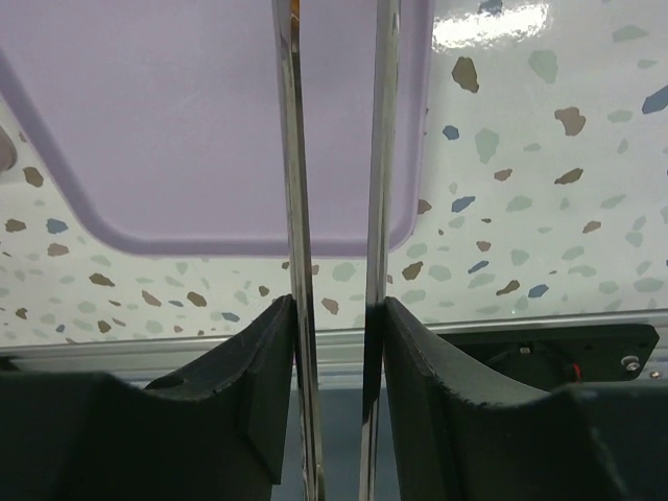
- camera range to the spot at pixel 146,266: 0.315 m
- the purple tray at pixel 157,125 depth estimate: 0.230 m
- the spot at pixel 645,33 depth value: 0.184 m
